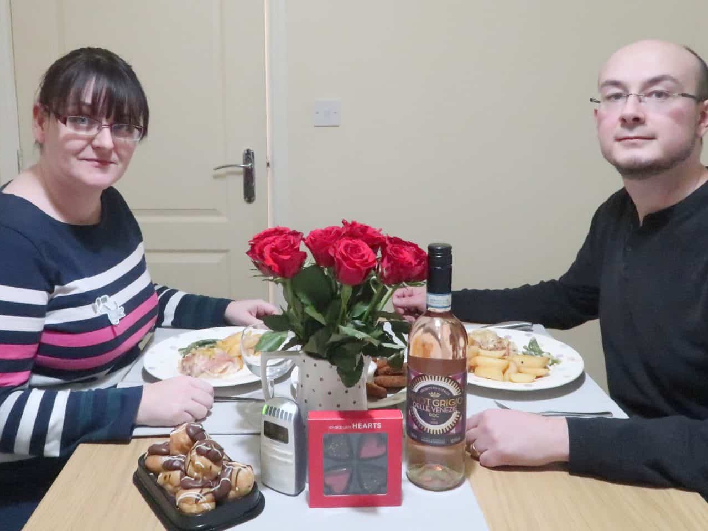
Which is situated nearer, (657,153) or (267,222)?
(657,153)

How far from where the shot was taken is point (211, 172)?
270 centimetres

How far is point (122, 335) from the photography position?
125 centimetres

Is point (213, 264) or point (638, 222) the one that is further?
point (213, 264)

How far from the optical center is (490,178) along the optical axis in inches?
107

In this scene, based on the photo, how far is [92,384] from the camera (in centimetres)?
124

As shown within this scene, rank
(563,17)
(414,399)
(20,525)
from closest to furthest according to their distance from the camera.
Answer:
1. (414,399)
2. (20,525)
3. (563,17)

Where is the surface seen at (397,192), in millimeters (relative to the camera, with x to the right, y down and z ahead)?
(177, -297, 2733)

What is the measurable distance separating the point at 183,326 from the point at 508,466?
2.88 ft

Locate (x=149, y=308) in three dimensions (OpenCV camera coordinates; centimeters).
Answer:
(-43, 9, 140)

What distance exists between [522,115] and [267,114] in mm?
1022

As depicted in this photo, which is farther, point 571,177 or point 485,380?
point 571,177

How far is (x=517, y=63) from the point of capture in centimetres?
264

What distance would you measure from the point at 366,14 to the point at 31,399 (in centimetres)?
205

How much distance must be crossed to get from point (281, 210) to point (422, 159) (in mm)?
609

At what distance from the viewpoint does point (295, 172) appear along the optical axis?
271 cm

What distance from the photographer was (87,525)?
2.68 ft

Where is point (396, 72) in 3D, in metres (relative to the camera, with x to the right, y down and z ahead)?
(0.17, -0.76, 2.65)

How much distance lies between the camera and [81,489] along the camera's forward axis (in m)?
0.89

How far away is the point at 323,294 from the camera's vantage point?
34.7 inches

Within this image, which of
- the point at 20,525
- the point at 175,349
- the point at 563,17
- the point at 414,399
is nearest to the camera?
the point at 414,399

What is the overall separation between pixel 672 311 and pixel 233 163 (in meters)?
1.88

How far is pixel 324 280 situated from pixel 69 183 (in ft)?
2.02
